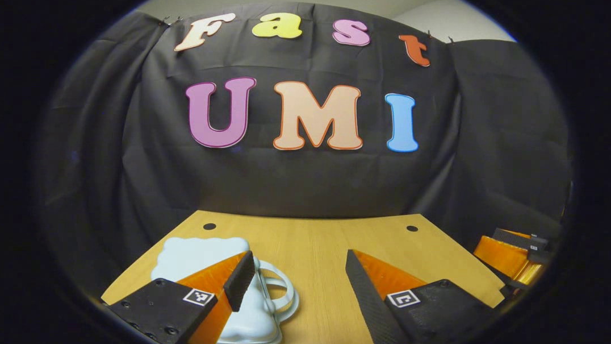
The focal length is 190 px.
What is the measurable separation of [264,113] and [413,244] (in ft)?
2.598

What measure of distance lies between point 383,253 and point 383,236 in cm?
11.6

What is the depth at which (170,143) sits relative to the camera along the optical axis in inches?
25.41

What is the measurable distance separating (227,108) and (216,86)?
13.5 centimetres

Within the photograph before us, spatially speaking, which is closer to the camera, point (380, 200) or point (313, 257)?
point (313, 257)

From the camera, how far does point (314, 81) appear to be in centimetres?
62.8

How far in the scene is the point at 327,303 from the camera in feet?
1.014

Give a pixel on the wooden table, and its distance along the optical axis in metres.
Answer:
(315, 236), 0.623 metres

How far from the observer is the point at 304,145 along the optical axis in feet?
2.232

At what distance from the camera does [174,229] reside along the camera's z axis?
22.01 inches

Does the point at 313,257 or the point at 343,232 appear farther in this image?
the point at 343,232

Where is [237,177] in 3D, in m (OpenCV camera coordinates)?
(-0.278, 0.022, 0.701)

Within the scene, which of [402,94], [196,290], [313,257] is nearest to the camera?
[196,290]

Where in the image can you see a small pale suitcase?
(196,256)

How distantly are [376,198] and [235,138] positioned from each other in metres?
0.644

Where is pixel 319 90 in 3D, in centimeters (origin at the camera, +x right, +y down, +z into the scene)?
(5.6, -35.7, 63.7)

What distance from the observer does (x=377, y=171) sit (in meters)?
0.710

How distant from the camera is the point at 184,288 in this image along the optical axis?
0.062 metres

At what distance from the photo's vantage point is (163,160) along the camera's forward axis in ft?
2.179
